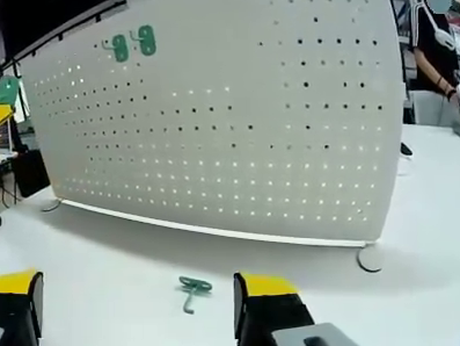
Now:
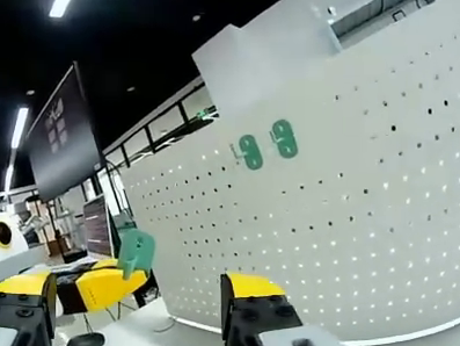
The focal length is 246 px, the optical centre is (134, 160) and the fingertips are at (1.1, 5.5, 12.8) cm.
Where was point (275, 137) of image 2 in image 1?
[138, 37]
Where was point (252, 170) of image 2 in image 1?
[119, 62]
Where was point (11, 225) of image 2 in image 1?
out of view
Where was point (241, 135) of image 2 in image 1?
[115, 35]
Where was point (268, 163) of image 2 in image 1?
[132, 57]
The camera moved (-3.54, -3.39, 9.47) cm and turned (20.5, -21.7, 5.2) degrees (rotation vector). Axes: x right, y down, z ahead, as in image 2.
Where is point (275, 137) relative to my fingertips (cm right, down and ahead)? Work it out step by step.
Same point in image 1: (138, 37)
Lens distortion: too large to triangulate
Estimated depth ~ 25.4 cm
Right of the camera ~ 16.6 cm
Down from the camera ~ -2.7 cm
From the fingertips = (right, down, depth) - fingertips = (16.6, -2.7, 25.4) - (1.1, 5.5, 12.8) = (15.5, -8.2, 12.6) cm
Would closing now pinch that exact spot? no
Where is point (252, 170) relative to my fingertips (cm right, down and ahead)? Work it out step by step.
Same point in image 1: (119, 62)
Lens distortion: too large to triangulate
Estimated depth ~ 28.8 cm
Right of the camera ~ 15.0 cm
Down from the camera ~ 1.2 cm
From the fingertips = (right, down, depth) - fingertips = (15.0, 1.2, 28.8) - (1.1, 5.5, 12.8) = (13.9, -4.3, 16.0) cm
Would closing now pinch that exact spot? no
